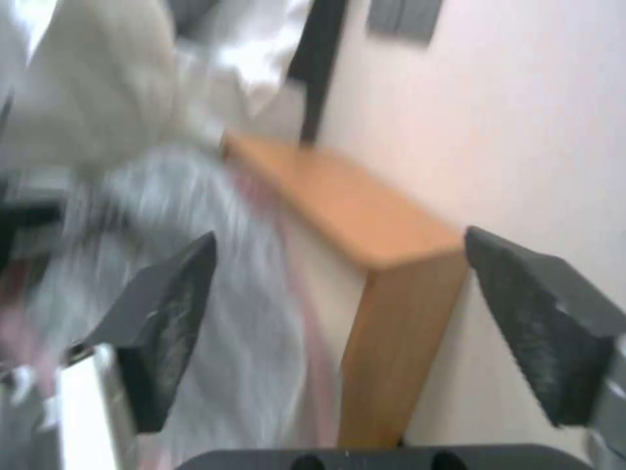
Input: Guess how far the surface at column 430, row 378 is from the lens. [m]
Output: around 0.674 meters
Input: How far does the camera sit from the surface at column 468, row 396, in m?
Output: around 0.619 meters
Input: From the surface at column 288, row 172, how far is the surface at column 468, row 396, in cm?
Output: around 47.9 centimeters
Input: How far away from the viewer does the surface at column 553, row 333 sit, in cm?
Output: around 8.2 centimeters
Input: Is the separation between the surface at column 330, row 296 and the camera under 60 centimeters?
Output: yes
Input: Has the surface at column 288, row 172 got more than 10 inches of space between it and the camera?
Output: yes
